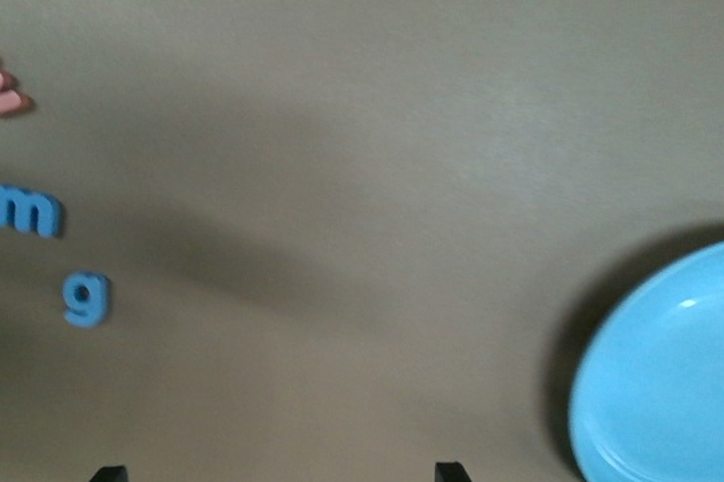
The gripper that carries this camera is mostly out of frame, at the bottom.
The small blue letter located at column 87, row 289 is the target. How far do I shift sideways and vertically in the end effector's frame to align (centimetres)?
Left: 12.9 cm / up: 3.7 cm
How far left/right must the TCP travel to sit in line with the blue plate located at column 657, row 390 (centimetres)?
Right: 22.0 cm
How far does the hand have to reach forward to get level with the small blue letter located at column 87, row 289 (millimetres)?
Roughly 161 mm
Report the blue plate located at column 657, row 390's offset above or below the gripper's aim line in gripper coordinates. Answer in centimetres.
Down: 2.4 cm
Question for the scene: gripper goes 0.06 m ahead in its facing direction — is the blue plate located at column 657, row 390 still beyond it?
Yes
